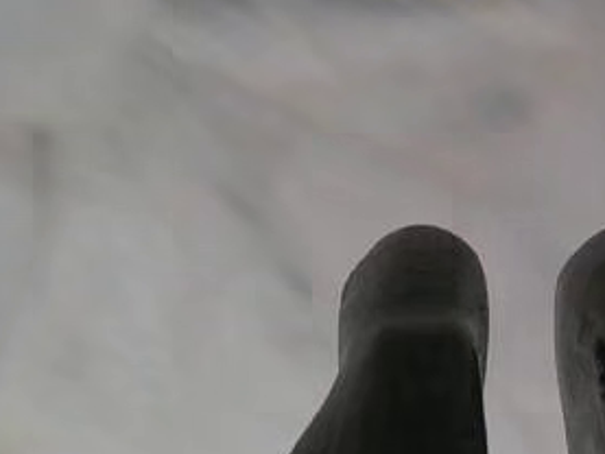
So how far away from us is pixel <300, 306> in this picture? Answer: 26.8 inches
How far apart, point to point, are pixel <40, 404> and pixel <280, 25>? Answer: 15.1 inches
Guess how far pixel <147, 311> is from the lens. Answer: 29.3 inches
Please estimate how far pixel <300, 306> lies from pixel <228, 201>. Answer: 4.0 inches
